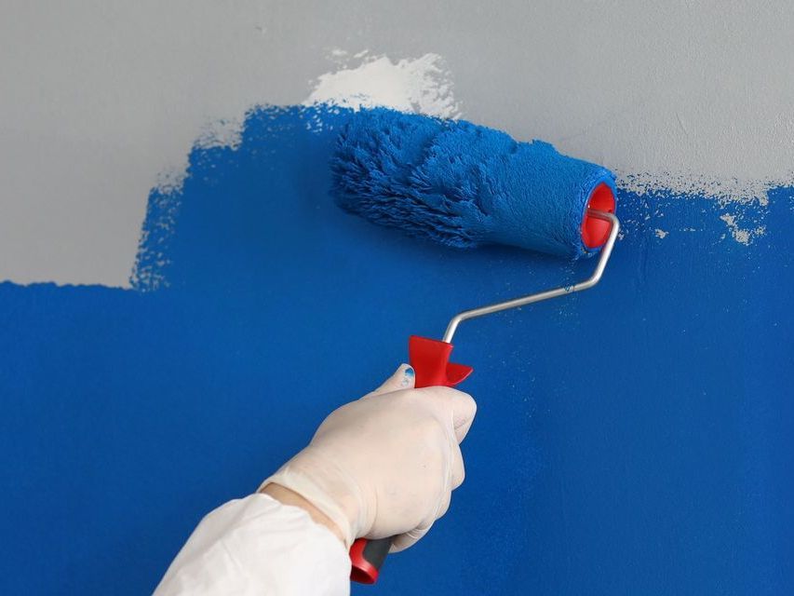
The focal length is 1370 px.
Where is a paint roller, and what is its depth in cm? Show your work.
Pixel: (468, 212)
Opposite edges: (371, 581), (491, 130)
Size in the image = √((491 − 371)² + (581 − 130)²) = 467 px
Physical size ≈ 29.5 cm
Distance from the camera = focal length × physical size / size in the image = 1370 × 29.5 / 467 = 86.5 cm
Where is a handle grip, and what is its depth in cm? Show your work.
Pixel: (426, 376)
Opposite edges: (361, 583), (441, 343)
Size in the image = √((441 − 361)² + (583 − 343)²) = 253 px
Physical size ≈ 15.4 cm
Distance from the camera = focal length × physical size / size in the image = 1370 × 15.4 / 253 = 83.4 cm
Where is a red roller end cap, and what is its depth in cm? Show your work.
Pixel: (594, 223)
Opposite edges: (590, 248), (605, 183)
Size in the image = √((605 − 590)² + (248 − 183)²) = 67 px
Physical size ≈ 4.2 cm
Distance from the camera = focal length × physical size / size in the image = 1370 × 4.2 / 67 = 85.9 cm
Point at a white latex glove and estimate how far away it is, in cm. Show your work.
Pixel: (385, 460)
Opposite edges: (315, 505), (473, 402)
Size in the image = √((473 − 315)² + (505 − 402)²) = 189 px
Physical size ≈ 10.7 cm
Distance from the camera = focal length × physical size / size in the image = 1370 × 10.7 / 189 = 77.6 cm
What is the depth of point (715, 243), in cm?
86.0
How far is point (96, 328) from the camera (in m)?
0.97
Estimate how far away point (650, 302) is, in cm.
86.5
